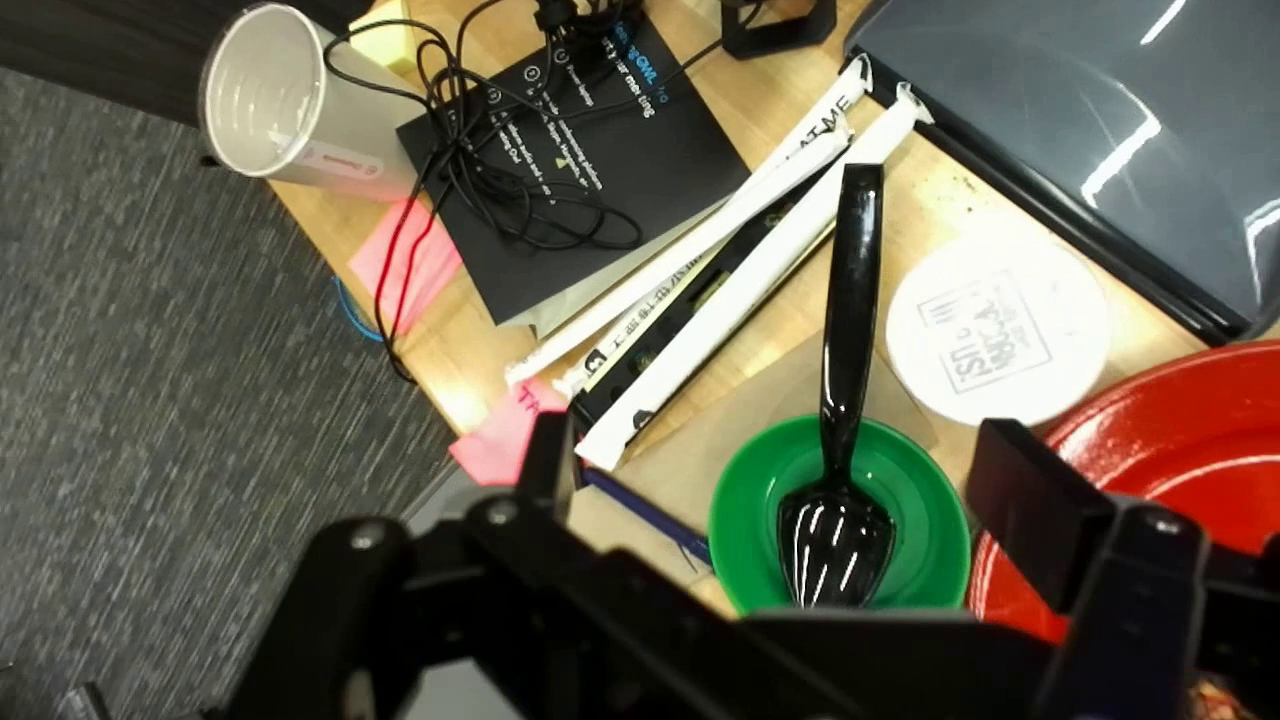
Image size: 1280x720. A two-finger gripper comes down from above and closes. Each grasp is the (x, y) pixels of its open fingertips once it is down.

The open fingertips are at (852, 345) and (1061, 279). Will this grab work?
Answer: No

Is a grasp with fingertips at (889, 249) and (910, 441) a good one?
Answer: No

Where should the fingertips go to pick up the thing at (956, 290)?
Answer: [[970, 228], [989, 436]]

